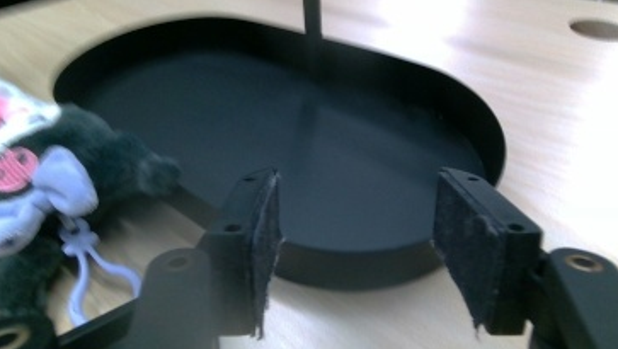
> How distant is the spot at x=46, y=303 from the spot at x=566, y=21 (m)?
About 0.451 metres apart.
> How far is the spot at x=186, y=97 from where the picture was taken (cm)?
About 27.2 centimetres from the camera.
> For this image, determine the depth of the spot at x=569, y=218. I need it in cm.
Somewhere near 17.3 centimetres.
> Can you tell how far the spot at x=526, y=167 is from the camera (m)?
Approximately 0.201 metres.
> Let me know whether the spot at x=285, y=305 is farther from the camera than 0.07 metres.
yep
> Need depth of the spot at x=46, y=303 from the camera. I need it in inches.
The camera is 6.2 inches from the spot at x=46, y=303.
